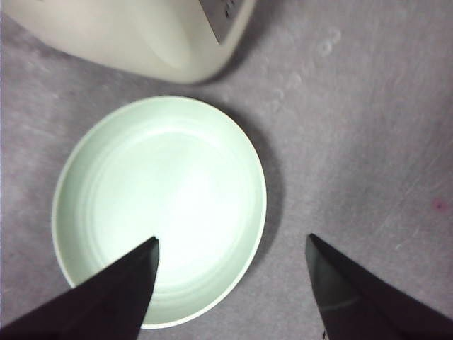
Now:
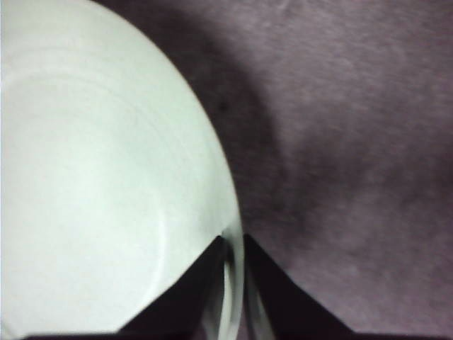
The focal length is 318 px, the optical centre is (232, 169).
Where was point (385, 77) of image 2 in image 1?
[314, 132]
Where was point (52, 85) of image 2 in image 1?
[167, 136]
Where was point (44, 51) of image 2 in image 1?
[167, 121]
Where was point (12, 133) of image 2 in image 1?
[141, 158]
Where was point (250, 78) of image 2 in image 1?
[260, 133]
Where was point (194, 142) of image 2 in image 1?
[235, 159]
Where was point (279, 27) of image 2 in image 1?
[272, 114]
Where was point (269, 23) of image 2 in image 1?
[268, 113]
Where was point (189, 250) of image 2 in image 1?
[232, 209]
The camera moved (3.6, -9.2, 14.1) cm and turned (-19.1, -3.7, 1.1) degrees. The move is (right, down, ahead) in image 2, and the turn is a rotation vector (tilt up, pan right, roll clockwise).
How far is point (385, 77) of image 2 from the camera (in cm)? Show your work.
In image 1: (314, 132)
Lens distortion: small
Without the rotation = (314, 132) rotated by (19.1, 3.7, -1.1) degrees = (344, 12)
Shift in y = 12 - 77 = -65 px
Pixels from centre = 12 - 169 = -157 px
Depth = (focal length * move down - pixels from centre * move ahead) / shift = (318 * (-9.2) - (-157) * 14.1) / (-65) = (-2925.6 - (-2213.7)) / (-65) = -711.9 / (-65) = 11.0 cm
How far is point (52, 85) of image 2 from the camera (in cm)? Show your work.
In image 1: (167, 136)
Lens distortion: small
Without the rotation = (167, 136) rotated by (19.1, 3.7, -1.1) degrees = (181, 23)
Shift in x = 181 - 52 = 129 px
Pixels from centre = 181 - 232 = -51 px
Depth = (focal length * move right - pixels from centre * move ahead) / shift = (318 * 3.6 - (-51) * 14.1) / 129 = (1144.8 - (-719.1)) / 129 = 1863.9 / 129 = 14.4 cm
